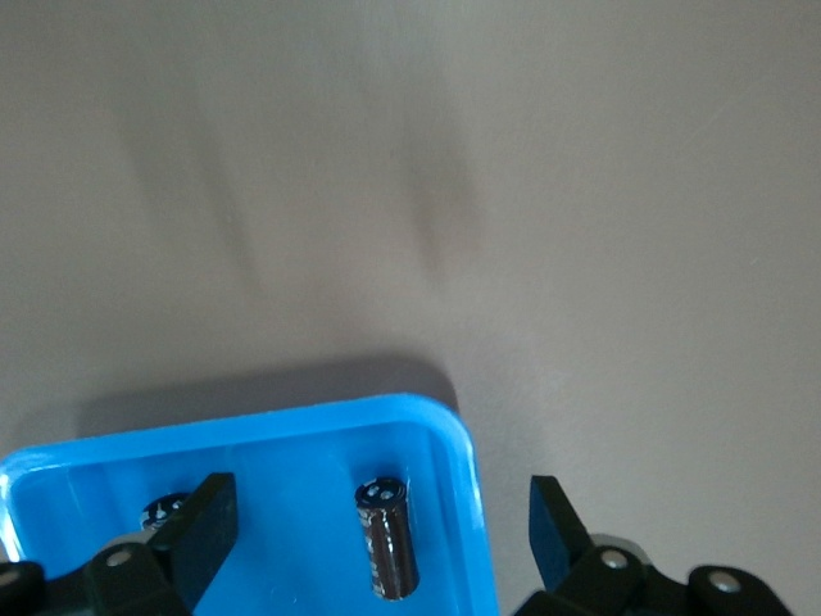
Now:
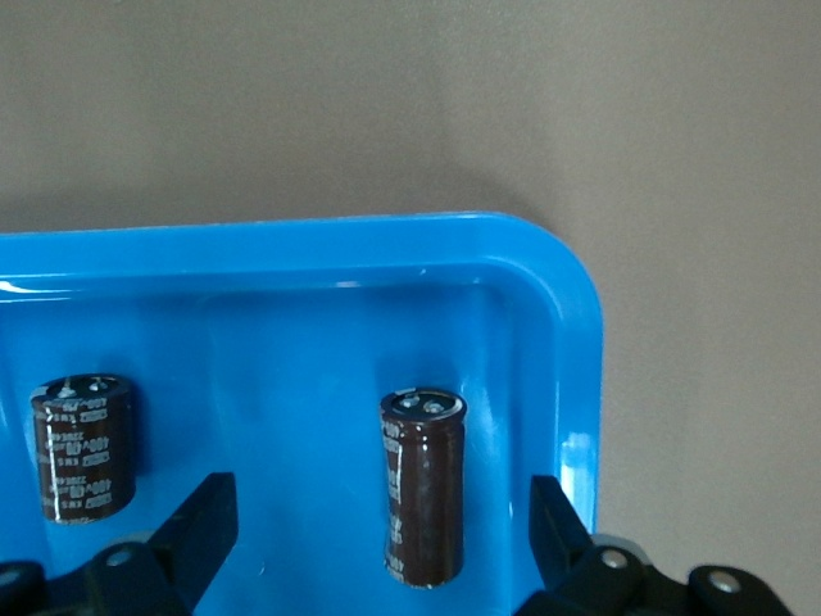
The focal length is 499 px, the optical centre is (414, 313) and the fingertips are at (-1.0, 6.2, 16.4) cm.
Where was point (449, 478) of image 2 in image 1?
[402, 535]
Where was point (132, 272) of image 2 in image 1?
[193, 449]
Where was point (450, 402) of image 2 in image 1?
[397, 488]
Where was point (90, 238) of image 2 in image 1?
[158, 432]
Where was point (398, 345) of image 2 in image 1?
[361, 454]
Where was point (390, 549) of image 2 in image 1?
[373, 581]
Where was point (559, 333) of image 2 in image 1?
[450, 452]
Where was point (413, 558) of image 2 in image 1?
[387, 584]
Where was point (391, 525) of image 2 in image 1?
[371, 567]
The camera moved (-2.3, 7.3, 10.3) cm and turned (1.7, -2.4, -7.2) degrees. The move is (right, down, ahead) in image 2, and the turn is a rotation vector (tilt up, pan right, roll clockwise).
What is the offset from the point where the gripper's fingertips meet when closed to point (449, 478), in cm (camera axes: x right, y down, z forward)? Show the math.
In image 1: (402, 535)
Lens distortion: small
Corrected for the turn = (402, 535) rotated by (-1.7, 2.4, 7.2) degrees = (394, 551)
Parallax in y = 551 - 478 = 73 px
Pixels from centre = 551 - 313 = 238 px
Depth = (focal length * move down - pixels from centre * move ahead) / parallax = (499 * 7.3 - 238 * 10.3) / 73 = (3642.7 - 2451.4) / 73 = 1191.3 / 73 = 16.3 cm
Right of the camera = (x - centre x) * depth / focal length = (449 - 414) * 16.3 / 499 = 1.1 cm
Down from the camera = (y - centre y) * depth / focal length = (478 - 313) * 16.3 / 499 = 5.4 cm
Offset = (right, down, depth) - fingertips = (1.1, 5.4, 16.3) - (-1.0, 6.2, 16.4) = (2.1, -0.8, -0.1) cm
Between the fingers? maybe
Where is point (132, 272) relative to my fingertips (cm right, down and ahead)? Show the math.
In image 1: (193, 449)
Lens distortion: small
Corrected for the turn = (193, 449) rotated by (-1.7, 2.4, 7.2) degrees = (200, 435)
Parallax in y = 435 - 272 = 163 px
Pixels from centre = 435 - 313 = 122 px
Depth = (focal length * move down - pixels from centre * move ahead) / parallax = (499 * 7.3 - 122 * 10.3) / 163 = (3642.7 - 1256.6) / 163 = 2386.1 / 163 = 14.6 cm
Right of the camera = (x - centre x) * depth / focal length = (132 - 414) * 14.6 / 499 = -8.3 cm
Down from the camera = (y - centre y) * depth / focal length = (272 - 313) * 14.6 / 499 = -1.2 cm
Offset = (right, down, depth) - fingertips = (-8.3, -1.2, 14.6) - (-1.0, 6.2, 16.4) = (-7.3, -7.4, -1.8) cm
Between the fingers? no
